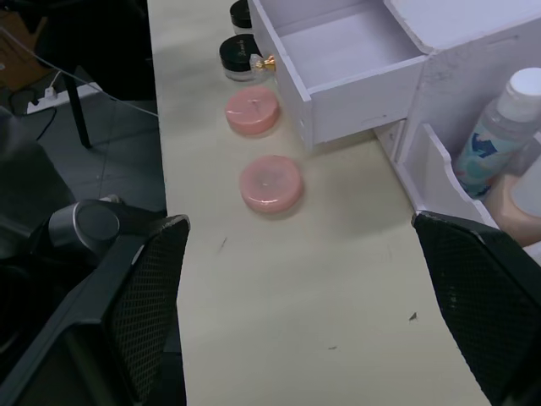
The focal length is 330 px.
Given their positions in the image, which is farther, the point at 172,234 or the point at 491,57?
the point at 491,57

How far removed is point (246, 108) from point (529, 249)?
0.266 m

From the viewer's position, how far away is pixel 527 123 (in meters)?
0.189

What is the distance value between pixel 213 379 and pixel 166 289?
175mm

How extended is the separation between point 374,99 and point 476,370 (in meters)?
0.176

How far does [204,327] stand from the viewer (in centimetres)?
24.1

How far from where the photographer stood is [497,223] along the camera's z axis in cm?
19.7

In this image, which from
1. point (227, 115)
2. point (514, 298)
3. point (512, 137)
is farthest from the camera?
point (227, 115)

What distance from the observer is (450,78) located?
0.211 m

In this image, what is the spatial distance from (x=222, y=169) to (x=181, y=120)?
86mm

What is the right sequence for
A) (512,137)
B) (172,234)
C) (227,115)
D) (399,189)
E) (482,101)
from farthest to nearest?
(227,115) → (399,189) → (482,101) → (512,137) → (172,234)

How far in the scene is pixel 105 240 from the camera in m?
0.421

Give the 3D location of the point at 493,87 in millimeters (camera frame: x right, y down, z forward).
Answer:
(153, -77, 224)

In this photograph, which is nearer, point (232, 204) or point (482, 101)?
point (482, 101)

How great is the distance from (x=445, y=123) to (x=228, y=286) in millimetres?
206

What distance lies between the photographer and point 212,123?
1.155 feet

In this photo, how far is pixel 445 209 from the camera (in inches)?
9.02

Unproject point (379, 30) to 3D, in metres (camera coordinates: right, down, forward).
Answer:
(0.094, -0.146, 0.281)

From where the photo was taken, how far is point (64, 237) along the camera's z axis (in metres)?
0.406

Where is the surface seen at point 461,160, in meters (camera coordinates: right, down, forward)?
(0.138, -0.029, 0.237)

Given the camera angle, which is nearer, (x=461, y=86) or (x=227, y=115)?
(x=461, y=86)

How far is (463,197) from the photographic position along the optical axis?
0.206m

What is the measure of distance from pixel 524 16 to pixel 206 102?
0.283 metres
